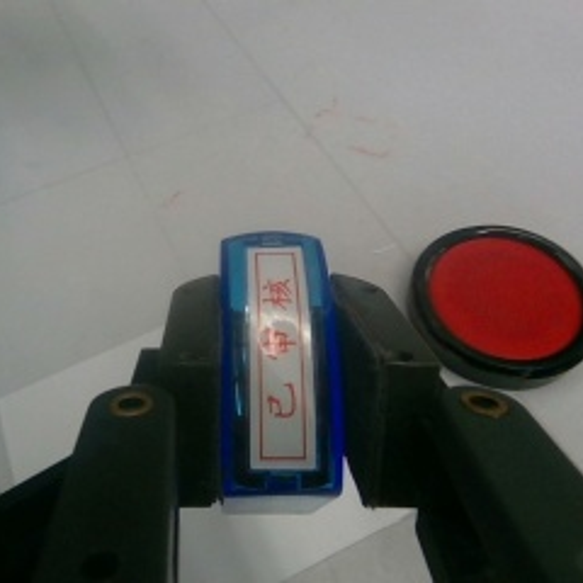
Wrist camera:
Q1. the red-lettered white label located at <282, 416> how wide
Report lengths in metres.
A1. 0.010 m

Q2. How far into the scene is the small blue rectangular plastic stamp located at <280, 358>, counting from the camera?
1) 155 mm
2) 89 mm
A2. 2)

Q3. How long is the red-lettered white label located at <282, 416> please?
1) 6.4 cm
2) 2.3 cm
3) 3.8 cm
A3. 3)

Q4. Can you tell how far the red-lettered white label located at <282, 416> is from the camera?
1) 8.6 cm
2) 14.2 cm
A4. 1)

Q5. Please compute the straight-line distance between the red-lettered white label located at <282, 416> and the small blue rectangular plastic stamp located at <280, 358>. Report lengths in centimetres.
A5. 1.0 cm

